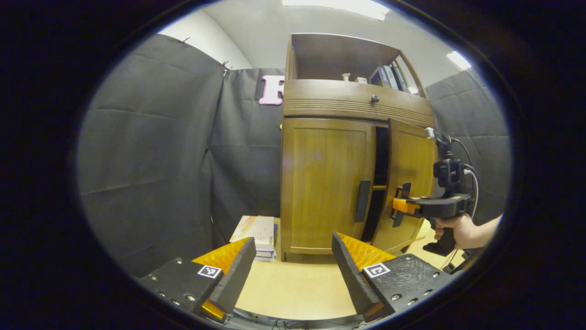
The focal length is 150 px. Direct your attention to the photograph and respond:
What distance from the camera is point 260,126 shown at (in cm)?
101.0

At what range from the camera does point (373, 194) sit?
41.7cm

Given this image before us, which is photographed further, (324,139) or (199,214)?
(199,214)

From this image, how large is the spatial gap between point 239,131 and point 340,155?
82.5 centimetres

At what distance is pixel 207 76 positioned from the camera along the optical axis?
0.836 meters

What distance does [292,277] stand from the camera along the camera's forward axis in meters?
0.413

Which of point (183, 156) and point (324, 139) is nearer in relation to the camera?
point (324, 139)

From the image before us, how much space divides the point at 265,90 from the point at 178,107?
0.679 metres

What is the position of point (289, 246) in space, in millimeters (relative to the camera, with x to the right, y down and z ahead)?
(-11, 343, 478)

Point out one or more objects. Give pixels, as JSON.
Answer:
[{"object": "pale tabletop", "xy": [293, 288]}]

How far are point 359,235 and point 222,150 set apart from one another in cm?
102.0

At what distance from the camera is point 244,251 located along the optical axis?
0.362 feet

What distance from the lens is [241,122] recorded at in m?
1.002

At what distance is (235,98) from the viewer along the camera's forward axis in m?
1.001

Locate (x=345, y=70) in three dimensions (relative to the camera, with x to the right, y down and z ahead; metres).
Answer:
(0.346, -0.710, 0.703)

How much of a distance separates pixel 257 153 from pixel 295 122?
0.631m

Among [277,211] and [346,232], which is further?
[277,211]

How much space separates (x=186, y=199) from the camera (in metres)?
0.736
